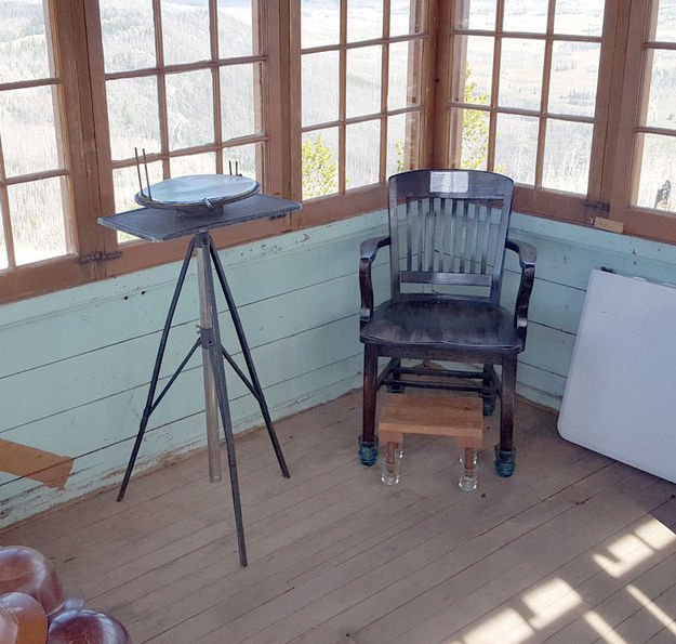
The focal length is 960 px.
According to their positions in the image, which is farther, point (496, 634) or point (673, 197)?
point (673, 197)

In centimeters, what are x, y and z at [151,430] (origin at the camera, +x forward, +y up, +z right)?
(367, -41, -71)

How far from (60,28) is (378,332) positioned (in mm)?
1499

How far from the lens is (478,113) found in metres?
4.12

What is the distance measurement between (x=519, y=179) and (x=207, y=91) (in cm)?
141

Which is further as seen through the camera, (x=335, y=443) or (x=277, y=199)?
(x=335, y=443)

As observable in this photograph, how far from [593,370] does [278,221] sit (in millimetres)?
1379

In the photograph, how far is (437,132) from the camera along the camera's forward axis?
4270 millimetres

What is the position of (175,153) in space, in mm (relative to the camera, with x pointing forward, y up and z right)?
(3375, 594, -571)

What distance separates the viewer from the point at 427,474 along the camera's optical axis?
3.70 metres

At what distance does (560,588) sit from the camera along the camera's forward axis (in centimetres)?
304

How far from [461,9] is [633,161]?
1024mm

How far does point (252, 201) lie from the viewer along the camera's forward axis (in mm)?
3152

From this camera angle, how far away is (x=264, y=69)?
11.7 feet

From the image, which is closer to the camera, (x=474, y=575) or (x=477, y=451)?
(x=474, y=575)

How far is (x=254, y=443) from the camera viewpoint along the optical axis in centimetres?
392

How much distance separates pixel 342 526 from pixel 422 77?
1.98 meters

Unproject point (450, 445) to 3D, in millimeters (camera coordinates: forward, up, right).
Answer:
(3916, -503, 459)

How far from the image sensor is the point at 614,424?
3.77m

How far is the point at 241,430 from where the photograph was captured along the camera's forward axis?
3975mm

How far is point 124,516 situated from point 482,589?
4.22 feet
